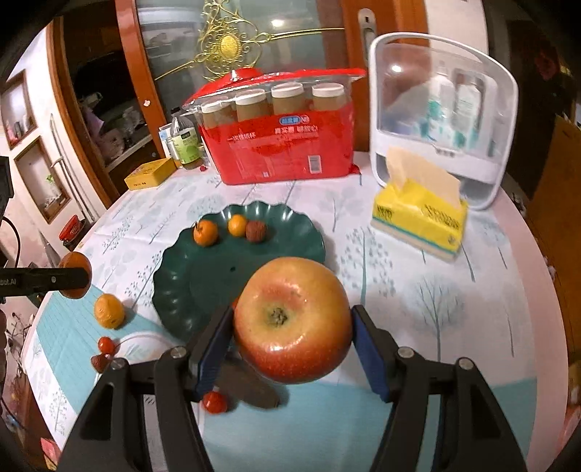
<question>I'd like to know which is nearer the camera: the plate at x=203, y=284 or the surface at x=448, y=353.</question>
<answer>the surface at x=448, y=353</answer>
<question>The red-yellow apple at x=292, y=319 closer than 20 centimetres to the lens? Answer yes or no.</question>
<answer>yes</answer>
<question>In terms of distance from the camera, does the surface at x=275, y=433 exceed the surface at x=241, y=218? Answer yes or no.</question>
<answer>no</answer>
